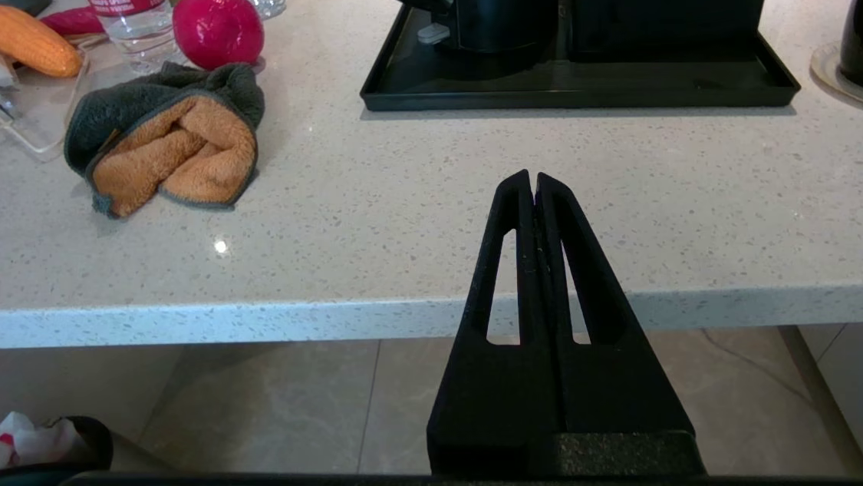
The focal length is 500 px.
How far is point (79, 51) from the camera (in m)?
0.54
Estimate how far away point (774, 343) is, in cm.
111.5
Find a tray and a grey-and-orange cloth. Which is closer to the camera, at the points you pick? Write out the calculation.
Tray: pixel (719, 74), depth ≈ 44.4 cm
Grey-and-orange cloth: pixel (160, 131), depth ≈ 39.1 cm
Depths: 39.1 < 44.4
Answer: grey-and-orange cloth
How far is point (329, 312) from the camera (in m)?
0.30
